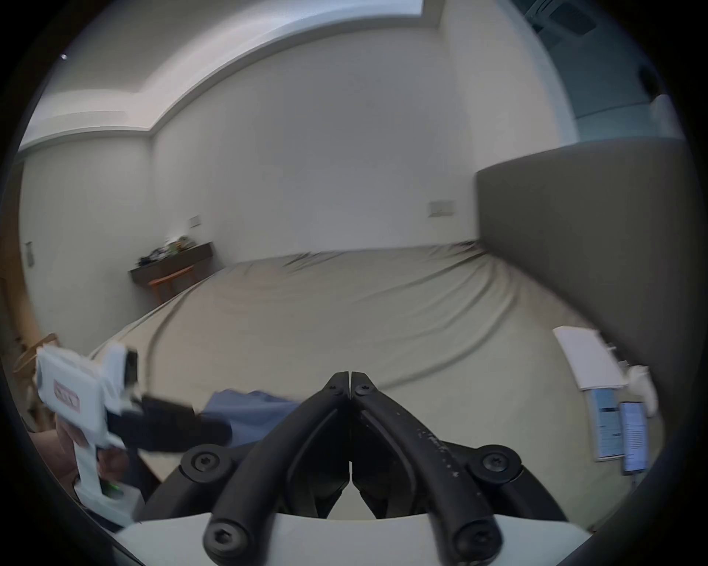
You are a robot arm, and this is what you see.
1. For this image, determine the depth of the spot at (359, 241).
144.4 cm
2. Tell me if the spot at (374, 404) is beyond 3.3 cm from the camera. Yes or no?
yes
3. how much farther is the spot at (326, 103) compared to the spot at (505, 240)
27.5 cm
